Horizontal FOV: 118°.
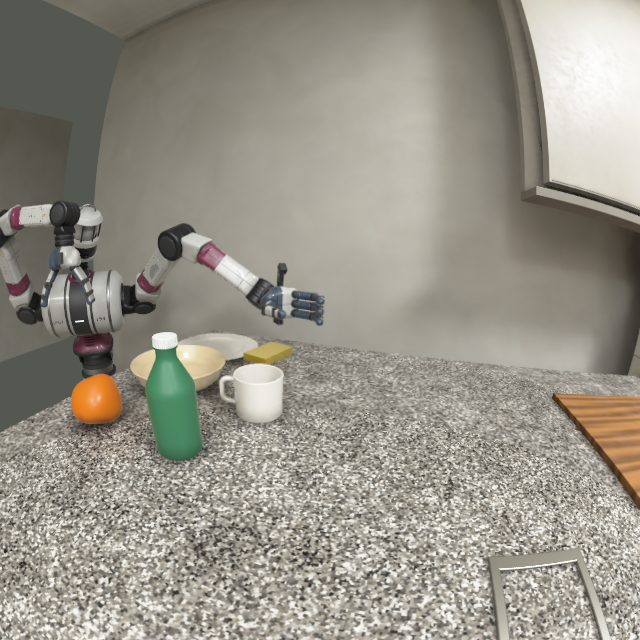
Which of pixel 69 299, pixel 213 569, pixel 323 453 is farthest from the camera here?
pixel 69 299

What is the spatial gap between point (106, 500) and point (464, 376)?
97.8 centimetres

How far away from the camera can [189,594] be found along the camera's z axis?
23.1 centimetres

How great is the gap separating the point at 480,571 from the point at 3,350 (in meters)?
4.712

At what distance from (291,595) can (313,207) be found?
136.0 centimetres

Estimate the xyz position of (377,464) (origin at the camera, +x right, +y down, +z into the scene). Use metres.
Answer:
(0.103, 0.258, 0.507)

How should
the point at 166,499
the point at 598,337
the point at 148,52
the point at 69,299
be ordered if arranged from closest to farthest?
the point at 166,499 → the point at 69,299 → the point at 598,337 → the point at 148,52

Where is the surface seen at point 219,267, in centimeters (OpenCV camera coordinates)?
(-27.6, -14.4, 81.1)

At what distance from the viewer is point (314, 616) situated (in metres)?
0.226

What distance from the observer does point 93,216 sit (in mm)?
775

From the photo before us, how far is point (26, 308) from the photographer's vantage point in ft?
2.469

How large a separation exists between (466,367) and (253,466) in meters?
0.803

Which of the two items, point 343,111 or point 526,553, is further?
point 343,111

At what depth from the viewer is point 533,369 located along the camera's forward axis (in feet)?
3.158

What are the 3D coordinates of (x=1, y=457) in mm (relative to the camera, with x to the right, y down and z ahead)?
(-612, 264, 323)

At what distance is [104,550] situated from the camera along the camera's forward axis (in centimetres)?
25.3

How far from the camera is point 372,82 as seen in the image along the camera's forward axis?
1130mm

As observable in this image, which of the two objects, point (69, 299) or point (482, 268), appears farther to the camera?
point (482, 268)

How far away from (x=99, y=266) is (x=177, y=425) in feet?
6.331

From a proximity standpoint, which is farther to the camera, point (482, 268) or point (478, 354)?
point (478, 354)

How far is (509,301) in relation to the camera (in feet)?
3.953

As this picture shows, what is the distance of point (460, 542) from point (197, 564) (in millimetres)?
348

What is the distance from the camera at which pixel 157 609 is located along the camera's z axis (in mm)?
199
